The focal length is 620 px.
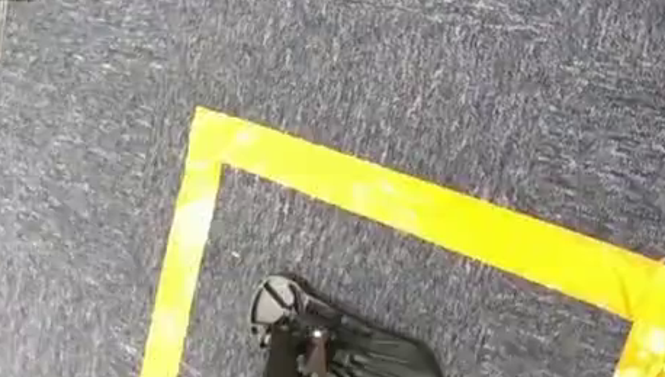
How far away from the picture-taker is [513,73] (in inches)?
22.56

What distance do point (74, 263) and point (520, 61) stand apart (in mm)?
654

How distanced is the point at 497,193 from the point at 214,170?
12.96 inches

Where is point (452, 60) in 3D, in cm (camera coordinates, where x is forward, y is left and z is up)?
(59.6, -11.4, 12.4)

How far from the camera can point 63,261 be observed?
2.893 feet

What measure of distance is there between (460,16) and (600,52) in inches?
5.04

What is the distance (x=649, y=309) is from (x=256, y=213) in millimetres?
401

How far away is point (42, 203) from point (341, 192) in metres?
0.48

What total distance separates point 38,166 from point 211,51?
0.35 meters

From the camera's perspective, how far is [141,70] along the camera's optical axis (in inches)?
30.39

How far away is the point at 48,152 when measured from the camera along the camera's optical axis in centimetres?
86.7

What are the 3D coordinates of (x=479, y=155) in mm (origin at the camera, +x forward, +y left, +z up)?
(597, -139, 32)

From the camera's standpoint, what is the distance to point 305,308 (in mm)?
683

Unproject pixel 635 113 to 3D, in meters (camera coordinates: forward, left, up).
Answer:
(0.538, -0.258, 0.065)

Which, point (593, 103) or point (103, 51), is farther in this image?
point (103, 51)

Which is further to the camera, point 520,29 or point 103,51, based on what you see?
point 103,51

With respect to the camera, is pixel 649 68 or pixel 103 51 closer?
pixel 649 68

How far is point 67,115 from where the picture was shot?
842mm

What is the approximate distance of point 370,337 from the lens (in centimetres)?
65.4

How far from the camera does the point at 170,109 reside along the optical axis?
0.76 m

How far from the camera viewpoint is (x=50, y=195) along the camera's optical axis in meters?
0.88
